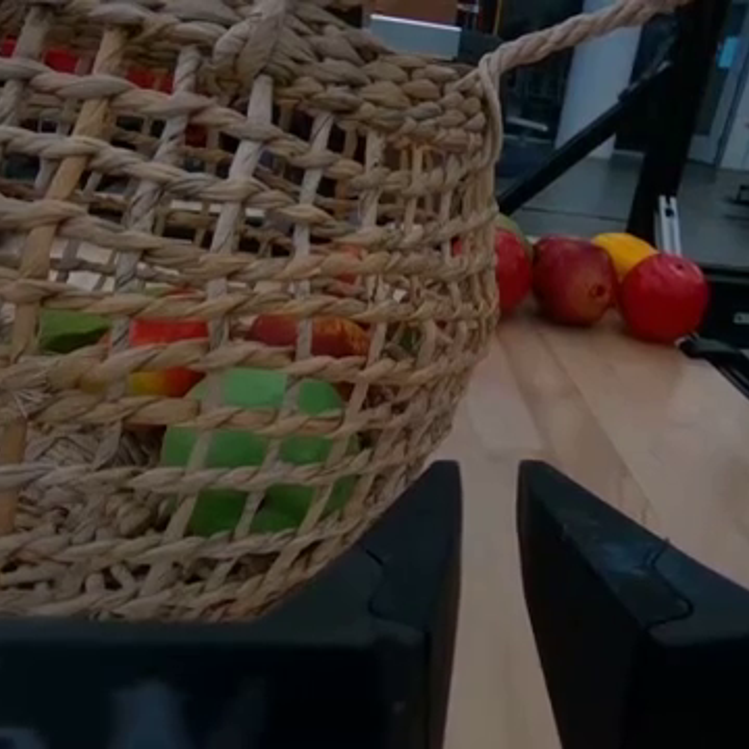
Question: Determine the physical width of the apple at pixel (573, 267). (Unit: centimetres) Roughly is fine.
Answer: 8 cm

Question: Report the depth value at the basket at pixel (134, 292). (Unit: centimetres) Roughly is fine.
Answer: 11 cm

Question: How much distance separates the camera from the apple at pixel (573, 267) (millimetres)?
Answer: 630 mm

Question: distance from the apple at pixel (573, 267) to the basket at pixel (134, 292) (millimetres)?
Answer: 558 mm

